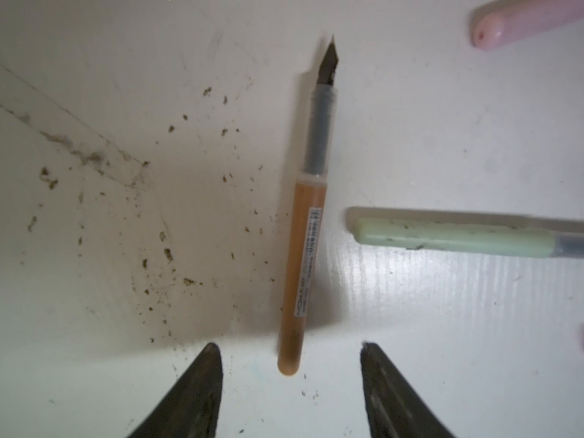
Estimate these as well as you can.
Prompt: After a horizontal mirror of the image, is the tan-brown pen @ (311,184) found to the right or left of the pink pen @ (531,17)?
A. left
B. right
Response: B

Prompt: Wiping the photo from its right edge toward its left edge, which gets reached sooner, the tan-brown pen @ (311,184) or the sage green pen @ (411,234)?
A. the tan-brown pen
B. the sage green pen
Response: B

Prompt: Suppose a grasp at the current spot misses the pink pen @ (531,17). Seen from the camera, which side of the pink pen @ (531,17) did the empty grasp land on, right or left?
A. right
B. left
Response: B

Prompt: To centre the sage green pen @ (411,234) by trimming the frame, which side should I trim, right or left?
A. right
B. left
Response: B

